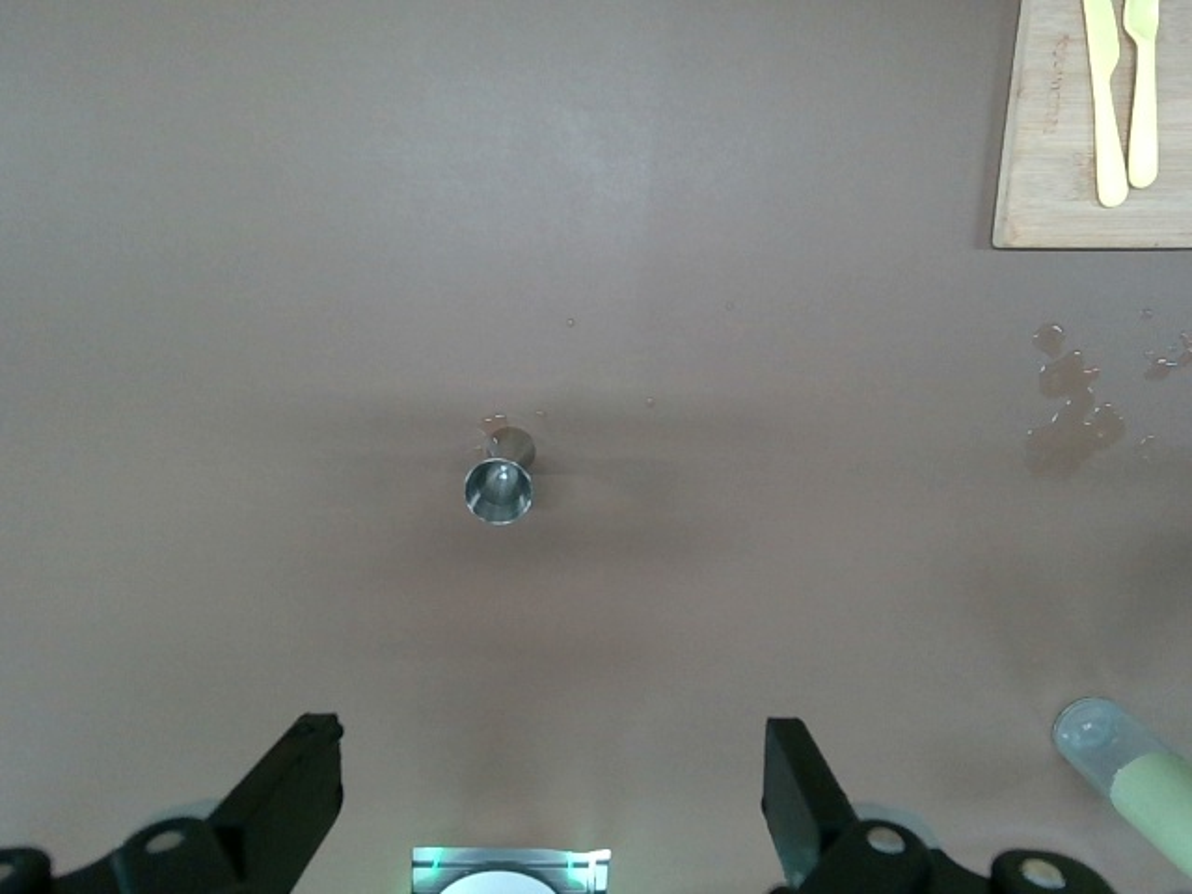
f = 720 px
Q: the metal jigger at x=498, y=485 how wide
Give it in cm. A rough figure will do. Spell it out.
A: Five centimetres
